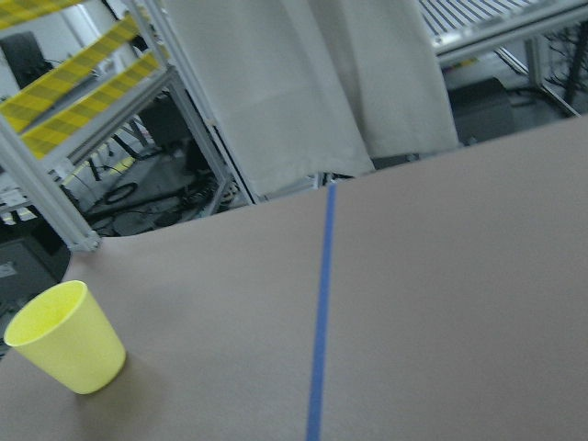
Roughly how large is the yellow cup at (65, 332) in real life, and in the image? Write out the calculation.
Actual size: about 11.5 cm
Endpoints: (32, 300), (112, 379)
Apparent size = sqrt((112 - 32)^2 + (379 - 300)^2) = 112 px
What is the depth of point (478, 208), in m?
0.44
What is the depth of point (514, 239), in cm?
38.3
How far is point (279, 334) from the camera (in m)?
0.39
